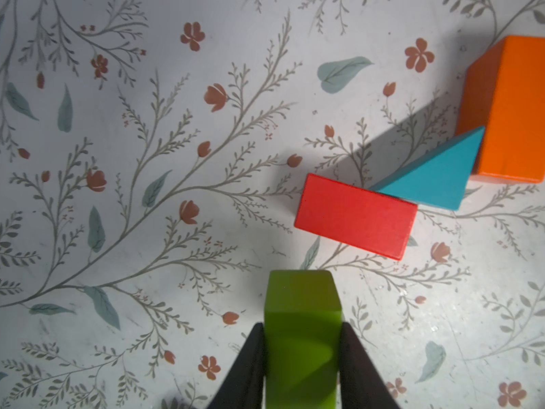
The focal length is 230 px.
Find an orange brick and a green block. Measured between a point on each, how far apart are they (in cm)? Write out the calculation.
Orange brick: pixel (515, 84), depth ~ 10.5 cm
Green block: pixel (301, 304), depth ~ 8.5 cm
Difference across the image ~ 13.1 cm
Depth difference = 10.5 - 8.5 = 2.0 cm
Total distance = sqrt(difference across the image**2 + depth difference**2) = sqrt(13.1**2 + 2.0**2) = 13.3 cm
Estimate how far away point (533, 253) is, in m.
0.135
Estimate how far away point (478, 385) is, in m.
0.143
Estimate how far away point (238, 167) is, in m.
0.152
